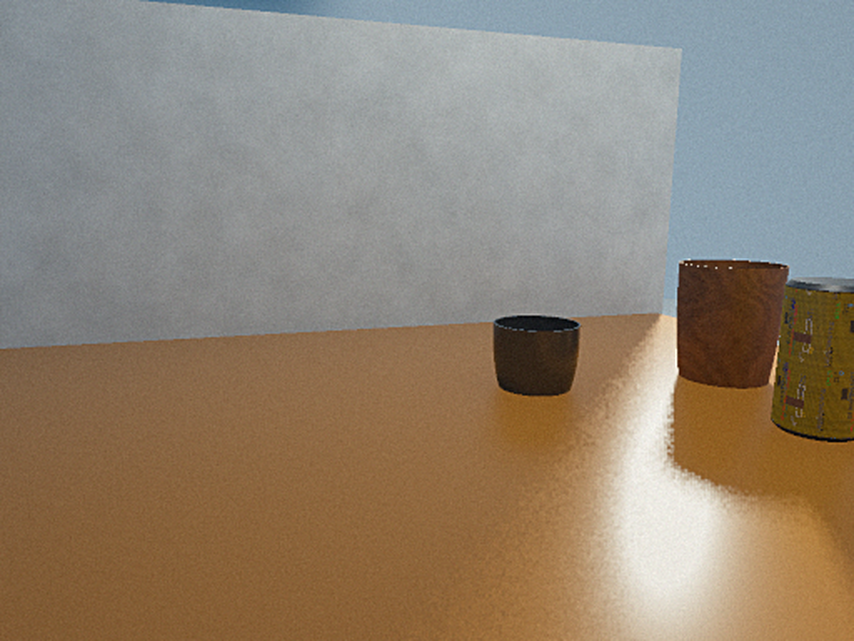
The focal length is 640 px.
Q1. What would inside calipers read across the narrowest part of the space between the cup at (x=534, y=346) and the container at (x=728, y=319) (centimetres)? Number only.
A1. 11.7

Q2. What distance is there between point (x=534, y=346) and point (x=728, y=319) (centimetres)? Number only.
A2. 19.7

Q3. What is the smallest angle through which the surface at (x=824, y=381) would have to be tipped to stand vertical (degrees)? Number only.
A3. 0

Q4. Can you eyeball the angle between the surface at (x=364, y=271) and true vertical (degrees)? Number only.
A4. 0

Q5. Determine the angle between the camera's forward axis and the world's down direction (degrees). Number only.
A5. 79

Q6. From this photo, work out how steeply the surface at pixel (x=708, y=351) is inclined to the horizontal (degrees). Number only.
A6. 85

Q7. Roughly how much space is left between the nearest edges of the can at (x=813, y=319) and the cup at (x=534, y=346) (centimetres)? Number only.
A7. 16.7

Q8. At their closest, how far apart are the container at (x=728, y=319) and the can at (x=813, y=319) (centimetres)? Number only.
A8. 7.5

